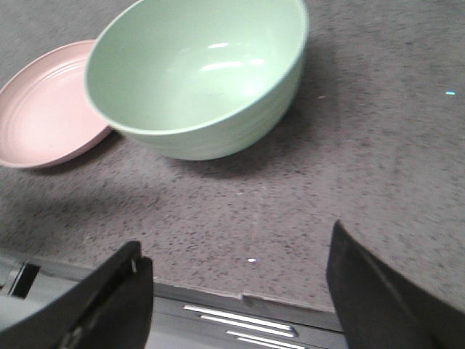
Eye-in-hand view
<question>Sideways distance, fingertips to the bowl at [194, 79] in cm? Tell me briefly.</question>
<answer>Something like 4.5 cm left.</answer>
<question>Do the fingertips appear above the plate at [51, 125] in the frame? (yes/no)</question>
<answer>No.</answer>
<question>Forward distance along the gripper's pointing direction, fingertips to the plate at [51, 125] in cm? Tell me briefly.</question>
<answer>Something like 32.5 cm.</answer>
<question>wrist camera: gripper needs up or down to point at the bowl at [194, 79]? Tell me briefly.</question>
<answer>The gripper should go up.</answer>
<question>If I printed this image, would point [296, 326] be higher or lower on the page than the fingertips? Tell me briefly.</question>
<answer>Point [296, 326] is lower in the image.</answer>
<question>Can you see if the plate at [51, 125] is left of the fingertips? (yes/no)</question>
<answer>Yes</answer>
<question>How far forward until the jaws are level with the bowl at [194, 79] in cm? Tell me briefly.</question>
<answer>30.3 cm.</answer>
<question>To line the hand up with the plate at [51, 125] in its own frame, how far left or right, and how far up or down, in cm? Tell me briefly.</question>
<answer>The gripper should go 22.1 cm left and 3.6 cm down.</answer>
